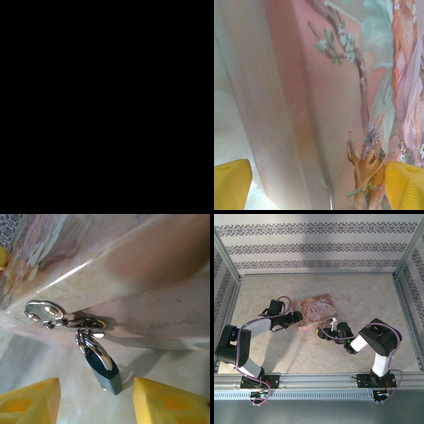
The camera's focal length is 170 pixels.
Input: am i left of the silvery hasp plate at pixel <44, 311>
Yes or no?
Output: No
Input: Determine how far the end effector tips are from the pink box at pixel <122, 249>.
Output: 7.7 cm
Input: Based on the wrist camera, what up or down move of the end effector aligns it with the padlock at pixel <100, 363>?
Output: 1.2 cm up
